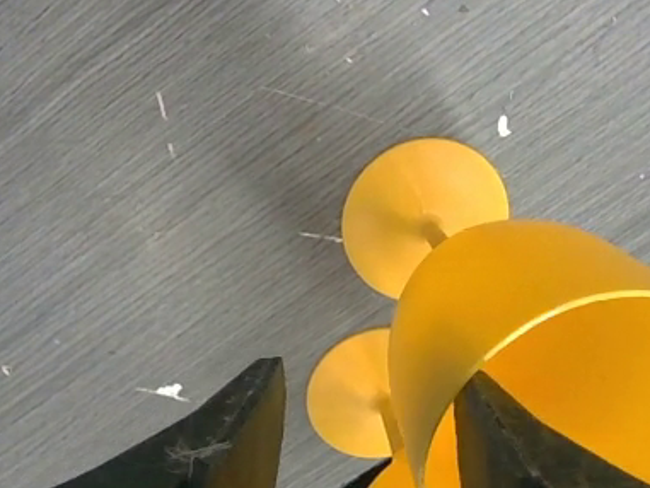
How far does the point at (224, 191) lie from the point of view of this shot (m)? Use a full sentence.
In this image, the depth of the point at (224, 191) is roughly 0.279 metres.
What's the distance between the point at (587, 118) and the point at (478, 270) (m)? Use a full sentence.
In the real scene, the point at (587, 118) and the point at (478, 270) are separated by 0.160 metres, point to point.
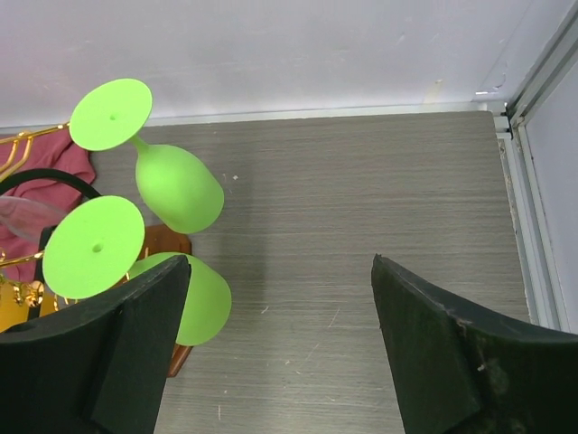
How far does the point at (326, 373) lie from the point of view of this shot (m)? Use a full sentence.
In this image, the depth of the point at (326, 373) is roughly 0.438 metres.
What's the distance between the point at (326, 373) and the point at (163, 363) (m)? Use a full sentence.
In the real scene, the point at (326, 373) and the point at (163, 363) are separated by 0.360 metres, point to point.
